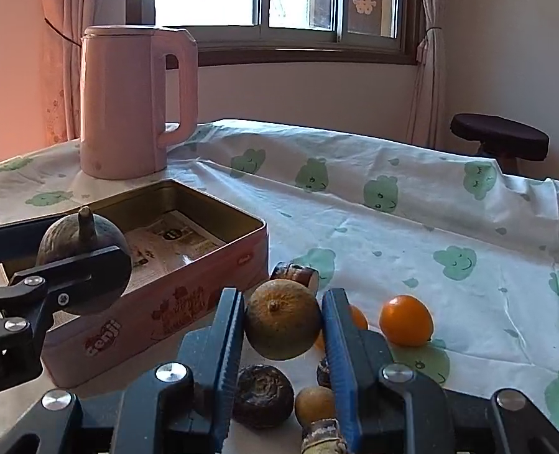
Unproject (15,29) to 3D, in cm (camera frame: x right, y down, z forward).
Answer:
(-77.0, -55.6, 80.0)

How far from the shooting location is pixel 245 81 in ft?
4.735

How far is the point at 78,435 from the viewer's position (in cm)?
6.1

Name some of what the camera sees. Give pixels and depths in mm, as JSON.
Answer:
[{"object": "small tan fruit", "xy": [283, 325], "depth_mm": 111}]

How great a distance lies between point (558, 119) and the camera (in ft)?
6.015

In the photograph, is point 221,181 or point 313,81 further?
point 313,81

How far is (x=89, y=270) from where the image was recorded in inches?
5.52

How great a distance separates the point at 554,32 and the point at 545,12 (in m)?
0.142

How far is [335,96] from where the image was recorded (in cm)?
180.3

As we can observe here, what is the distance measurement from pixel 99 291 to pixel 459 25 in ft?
8.833

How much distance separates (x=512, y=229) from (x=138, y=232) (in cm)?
39.8

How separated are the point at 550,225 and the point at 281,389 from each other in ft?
1.133

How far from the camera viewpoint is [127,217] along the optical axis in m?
0.366

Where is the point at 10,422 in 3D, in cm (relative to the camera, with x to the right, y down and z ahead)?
(-16.0, 12.1, 16.4)

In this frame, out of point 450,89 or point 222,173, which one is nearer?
point 222,173

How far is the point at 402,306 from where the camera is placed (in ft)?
0.809

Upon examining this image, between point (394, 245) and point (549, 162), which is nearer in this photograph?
point (394, 245)

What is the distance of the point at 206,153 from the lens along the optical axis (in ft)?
1.795
